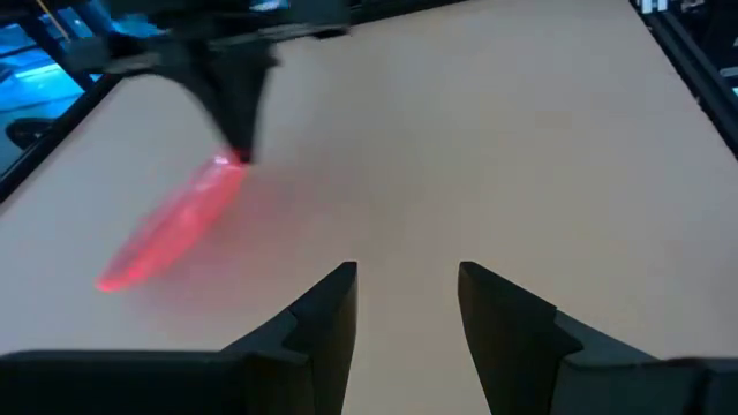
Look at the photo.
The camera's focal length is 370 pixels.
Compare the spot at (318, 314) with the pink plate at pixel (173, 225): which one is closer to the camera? That would be the spot at (318, 314).
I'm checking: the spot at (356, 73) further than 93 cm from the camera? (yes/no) no
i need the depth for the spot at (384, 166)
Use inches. 13 in or so.
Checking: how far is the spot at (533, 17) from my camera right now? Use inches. Somewhere near 16 in.
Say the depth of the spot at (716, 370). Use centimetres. Somewhere near 4 cm.
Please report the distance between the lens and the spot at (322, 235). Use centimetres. Looks like 29 cm.
